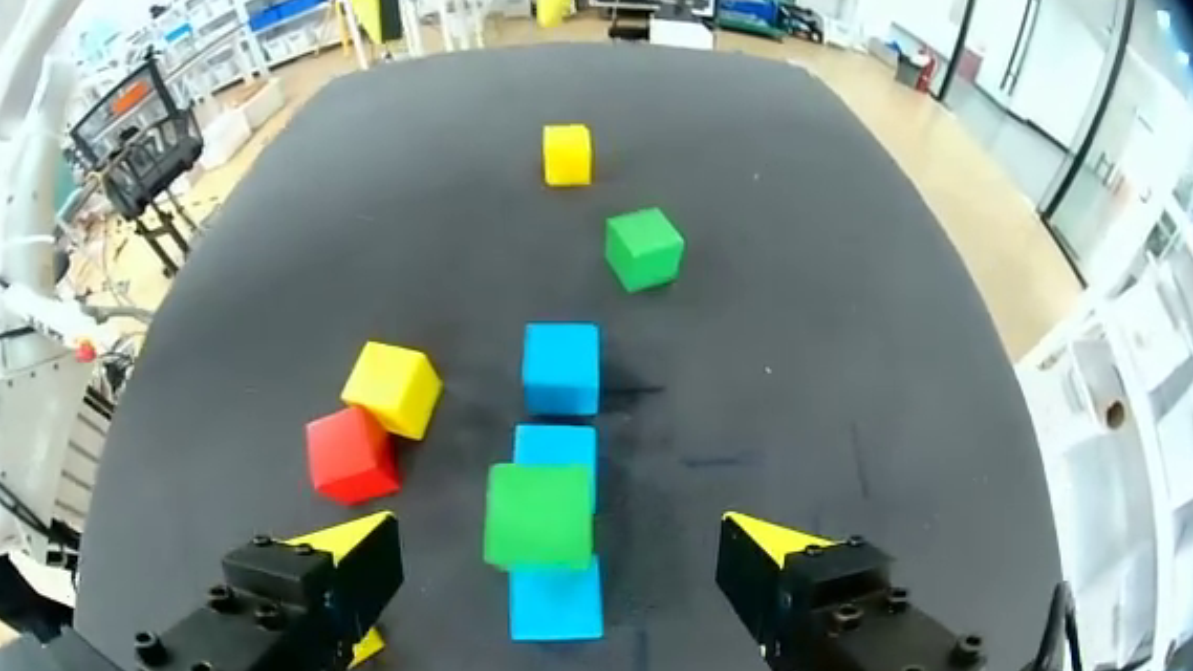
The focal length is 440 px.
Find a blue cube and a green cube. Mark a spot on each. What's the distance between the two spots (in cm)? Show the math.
Blue cube: pixel (558, 370), depth ≈ 18.1 cm
Green cube: pixel (642, 244), depth ≈ 21.8 cm
Gap across the image ≈ 7.5 cm
Depth gap = 21.8 − 18.1 = 3.7 cm
Total distance = √(gap across the image² + depth gap²) = √(7.5² + 3.7²) = 8.4 cm
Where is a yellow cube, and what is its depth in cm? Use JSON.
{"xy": [397, 384], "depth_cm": 17.7}
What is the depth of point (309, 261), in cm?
26.4
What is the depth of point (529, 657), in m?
0.147
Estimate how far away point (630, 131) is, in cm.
33.0
